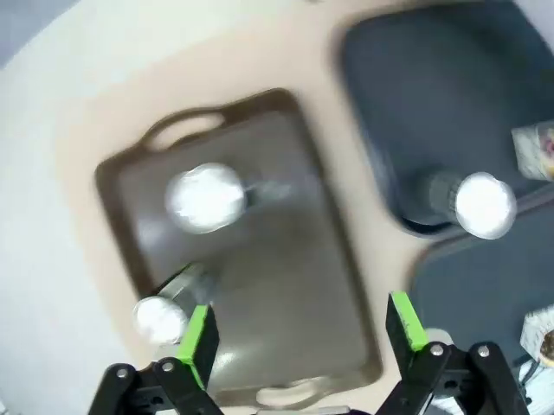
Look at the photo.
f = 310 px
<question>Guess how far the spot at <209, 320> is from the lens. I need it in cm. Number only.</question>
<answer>13.0</answer>
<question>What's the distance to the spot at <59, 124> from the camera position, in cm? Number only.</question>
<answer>37.1</answer>
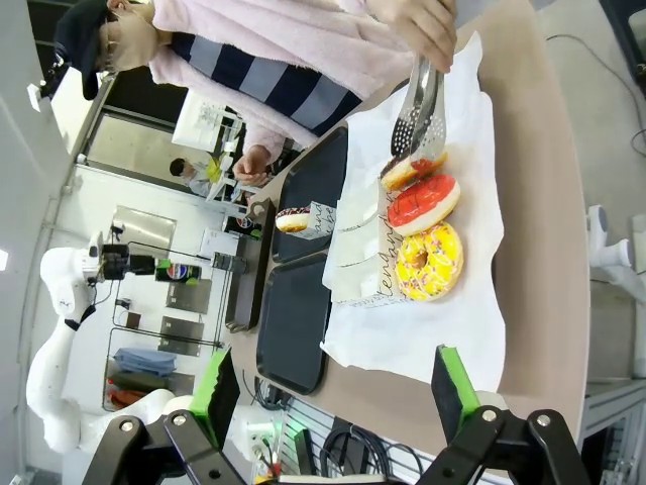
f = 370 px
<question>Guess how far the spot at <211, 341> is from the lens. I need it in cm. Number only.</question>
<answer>448.6</answer>
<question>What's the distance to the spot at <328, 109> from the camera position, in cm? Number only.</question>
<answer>83.2</answer>
